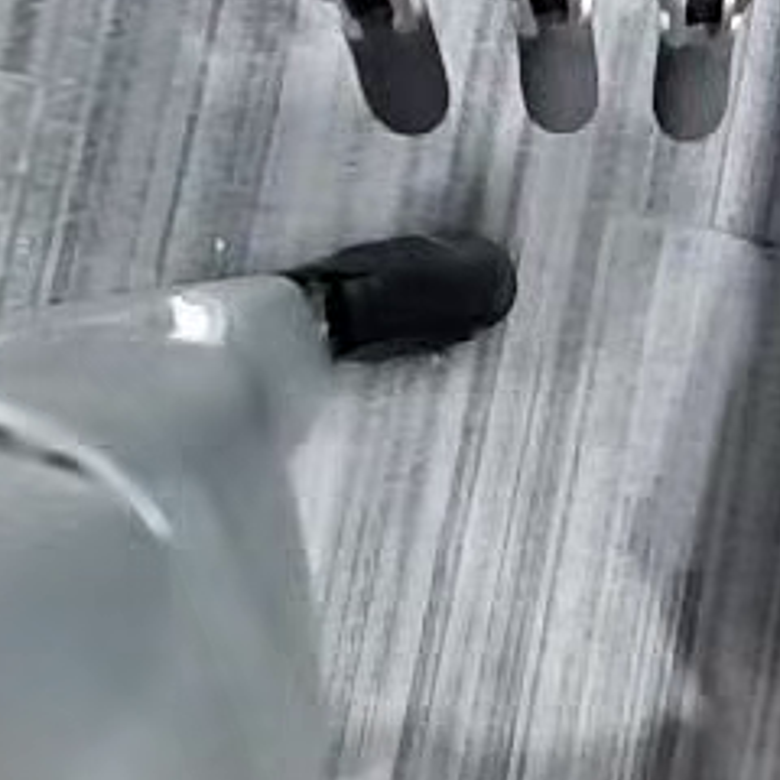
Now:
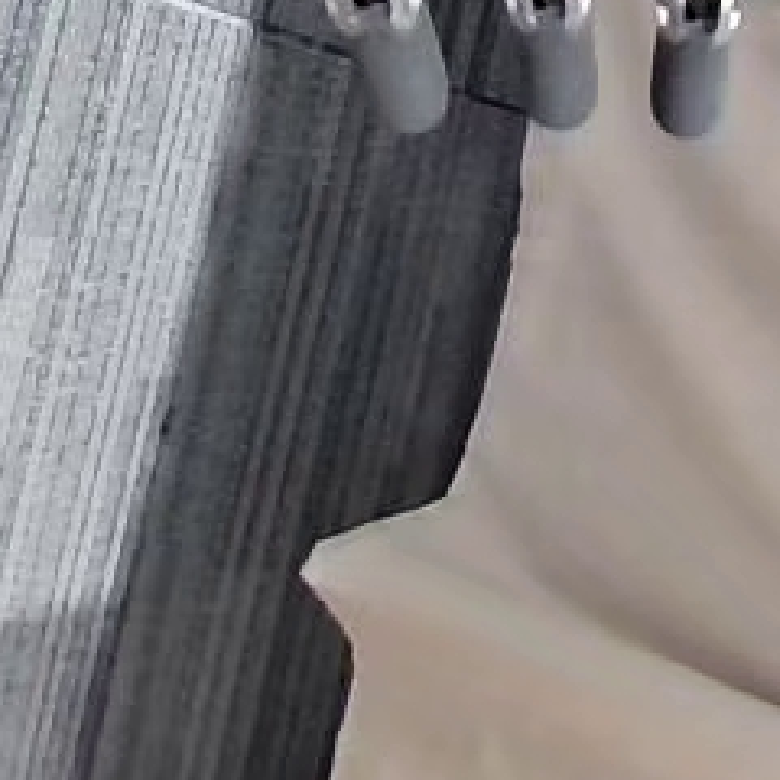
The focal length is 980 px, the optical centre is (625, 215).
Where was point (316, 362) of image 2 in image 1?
out of view
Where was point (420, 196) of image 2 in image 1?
out of view
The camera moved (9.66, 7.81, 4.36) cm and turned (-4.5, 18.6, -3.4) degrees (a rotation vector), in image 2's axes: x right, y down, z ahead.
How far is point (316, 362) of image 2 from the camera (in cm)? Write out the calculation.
Match in image 1: out of view, so can't triangulate
Depth ≈ 60.6 cm
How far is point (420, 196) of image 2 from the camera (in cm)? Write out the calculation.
Match in image 1: out of view, so can't triangulate
Depth ≈ 63.1 cm
